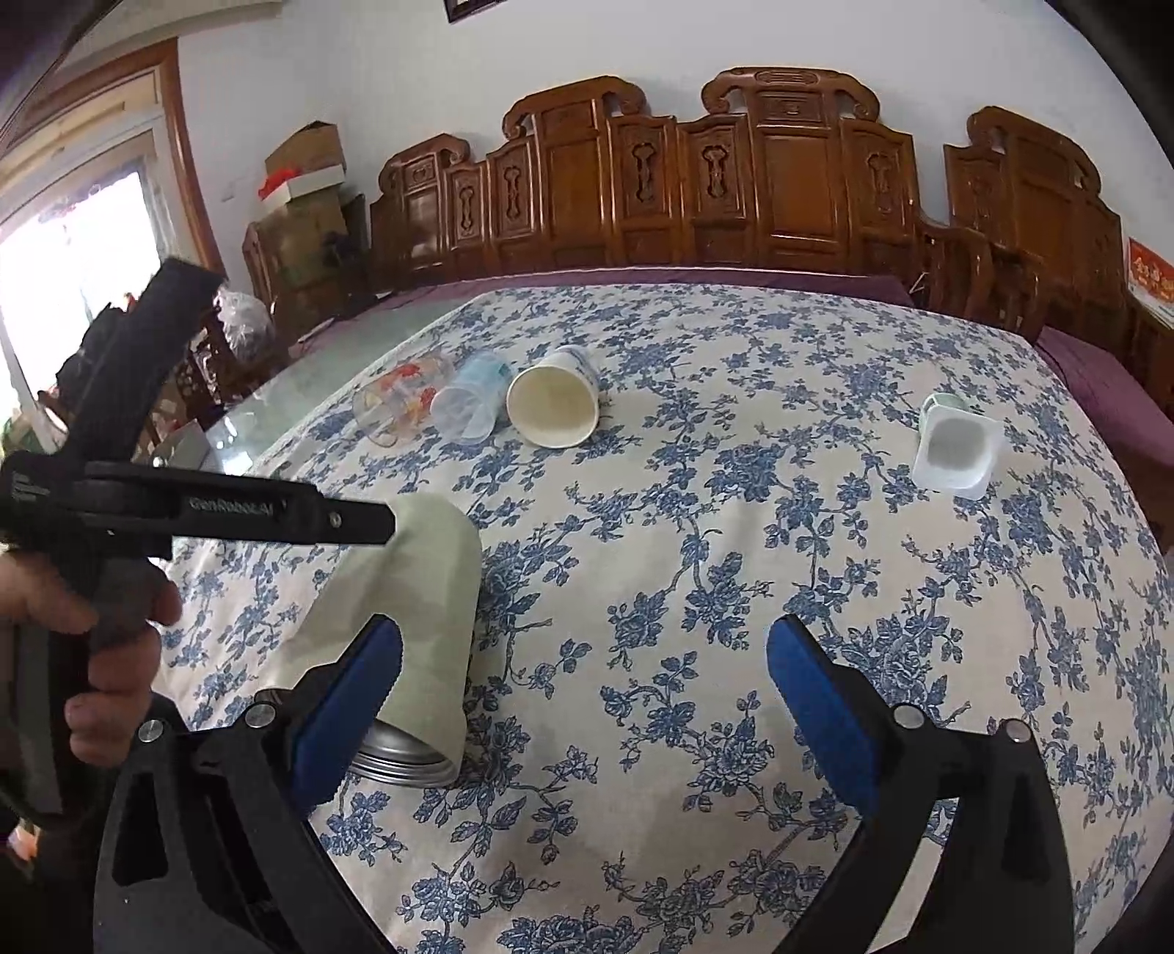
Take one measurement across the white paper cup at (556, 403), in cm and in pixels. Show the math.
True size ≈ 7.1 cm
Endpoints: (537, 363), (577, 444)
Size in the image = √((577 − 537)² + (444 − 363)²) = 90 px
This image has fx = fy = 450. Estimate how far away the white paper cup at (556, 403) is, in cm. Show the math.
Distance = focal length × true size ÷ size in the image = 450 × 7.1 ÷ 90 = 35.5 cm
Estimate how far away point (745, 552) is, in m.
0.25
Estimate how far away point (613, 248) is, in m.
1.27
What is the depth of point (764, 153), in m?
0.93
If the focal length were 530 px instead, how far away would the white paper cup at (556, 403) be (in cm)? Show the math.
Distance = focal length × true size ÷ size in the image = 530 × 7.1 ÷ 90 = 41.8 cm
